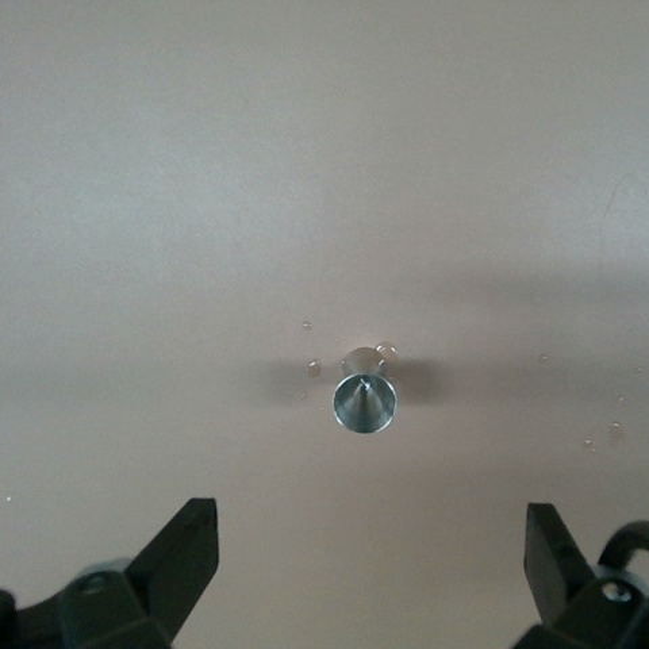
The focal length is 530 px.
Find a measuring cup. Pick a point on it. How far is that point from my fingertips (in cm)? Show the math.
Where the fingertips would meet: pixel (371, 528), depth ≈ 16.4 cm
Measuring cup: pixel (365, 398), depth ≈ 39.9 cm
Forward = object depth − fingertip depth = 39.9 − 16.4 = 23.5 cm
Right of the fingertips ≈ -1.9 cm
Down from the fingertips ≈ -1.1 cm
Straight-line distance = √(forward² + right² + down²) = √(23.5² + (-1.9)² + (-1.1)²) = 23.6 cm
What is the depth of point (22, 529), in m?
0.51
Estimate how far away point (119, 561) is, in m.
0.51
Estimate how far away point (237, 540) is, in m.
0.53
